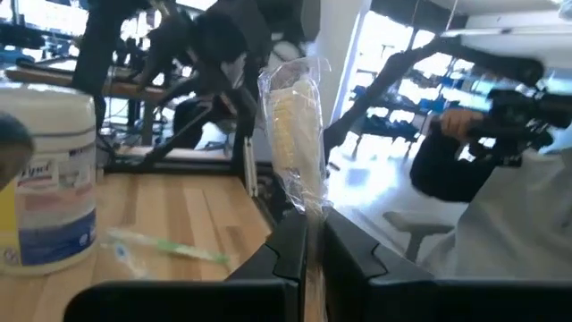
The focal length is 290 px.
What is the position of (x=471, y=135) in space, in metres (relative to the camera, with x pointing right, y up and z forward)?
(0.390, 0.060, 0.610)

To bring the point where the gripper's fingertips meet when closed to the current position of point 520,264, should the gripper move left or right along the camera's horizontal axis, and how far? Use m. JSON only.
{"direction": "right", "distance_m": 0.473}

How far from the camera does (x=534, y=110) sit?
21.76 inches

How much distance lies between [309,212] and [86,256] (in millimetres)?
413

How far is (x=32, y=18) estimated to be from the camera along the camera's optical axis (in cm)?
299.5

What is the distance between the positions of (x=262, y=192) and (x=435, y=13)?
539.8 centimetres

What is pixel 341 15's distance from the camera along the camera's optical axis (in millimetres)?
4072

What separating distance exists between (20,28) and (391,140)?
203.48 inches

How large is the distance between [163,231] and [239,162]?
29.7 centimetres

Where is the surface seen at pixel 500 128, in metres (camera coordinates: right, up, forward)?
(0.418, 0.070, 0.562)

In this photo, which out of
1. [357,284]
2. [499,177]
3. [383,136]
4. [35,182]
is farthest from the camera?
[383,136]

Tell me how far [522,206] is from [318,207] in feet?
2.47

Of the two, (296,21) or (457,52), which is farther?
(457,52)

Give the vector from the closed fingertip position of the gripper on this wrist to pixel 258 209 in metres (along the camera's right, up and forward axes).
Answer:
(-0.072, -0.078, 0.505)

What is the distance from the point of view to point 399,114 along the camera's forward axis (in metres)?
5.10

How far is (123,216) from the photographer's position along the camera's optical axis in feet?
1.63

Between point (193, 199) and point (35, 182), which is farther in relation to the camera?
point (193, 199)

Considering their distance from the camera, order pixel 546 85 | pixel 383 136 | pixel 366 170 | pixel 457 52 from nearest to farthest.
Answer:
pixel 546 85 → pixel 457 52 → pixel 366 170 → pixel 383 136

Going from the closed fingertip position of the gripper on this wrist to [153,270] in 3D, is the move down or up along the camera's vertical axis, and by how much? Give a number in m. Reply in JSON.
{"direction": "down", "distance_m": 0.126}

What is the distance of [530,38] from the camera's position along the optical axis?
4.16 meters

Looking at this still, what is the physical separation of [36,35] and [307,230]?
13.691 feet

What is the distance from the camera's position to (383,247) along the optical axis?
2.86 inches

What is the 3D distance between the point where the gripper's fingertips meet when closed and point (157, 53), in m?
0.27

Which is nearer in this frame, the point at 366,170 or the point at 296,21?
the point at 296,21

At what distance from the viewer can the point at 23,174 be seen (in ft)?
0.99

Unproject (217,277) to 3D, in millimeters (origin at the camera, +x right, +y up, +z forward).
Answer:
(-99, -160, 406)

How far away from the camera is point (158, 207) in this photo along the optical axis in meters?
0.55
